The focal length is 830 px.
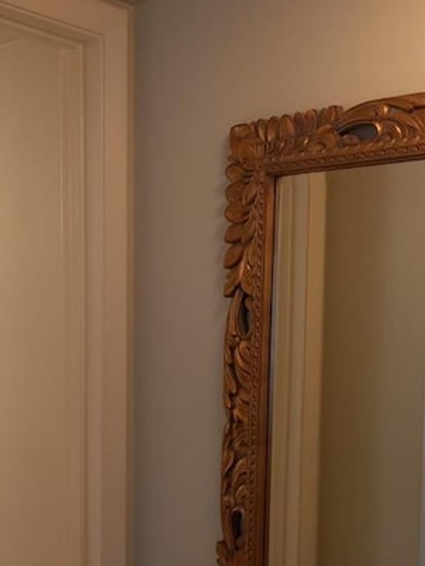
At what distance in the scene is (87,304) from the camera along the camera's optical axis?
180cm

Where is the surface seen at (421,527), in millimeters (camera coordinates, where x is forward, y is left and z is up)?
(1427, -362, -423)

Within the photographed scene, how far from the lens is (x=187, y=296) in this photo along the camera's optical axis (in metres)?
1.75

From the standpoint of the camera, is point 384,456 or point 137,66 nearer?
point 384,456

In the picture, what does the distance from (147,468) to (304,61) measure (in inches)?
35.0

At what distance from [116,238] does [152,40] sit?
424 millimetres

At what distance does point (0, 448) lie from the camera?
210 cm

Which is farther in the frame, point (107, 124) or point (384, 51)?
point (107, 124)

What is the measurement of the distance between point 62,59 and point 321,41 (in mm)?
582

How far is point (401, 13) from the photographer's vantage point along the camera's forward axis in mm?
1505

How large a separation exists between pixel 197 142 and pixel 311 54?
287 millimetres

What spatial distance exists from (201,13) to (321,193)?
19.1 inches

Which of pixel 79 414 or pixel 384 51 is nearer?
pixel 384 51

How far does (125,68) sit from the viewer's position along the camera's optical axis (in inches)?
72.3

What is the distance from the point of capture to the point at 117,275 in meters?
1.80

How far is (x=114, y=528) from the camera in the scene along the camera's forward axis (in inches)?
69.6

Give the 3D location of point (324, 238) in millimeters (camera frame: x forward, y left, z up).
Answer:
(1561, -201, 76)

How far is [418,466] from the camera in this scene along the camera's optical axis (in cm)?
144

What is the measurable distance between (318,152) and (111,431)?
72 centimetres

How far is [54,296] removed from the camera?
1979 mm

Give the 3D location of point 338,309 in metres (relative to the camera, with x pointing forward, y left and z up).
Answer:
(1.55, -0.23, -0.05)
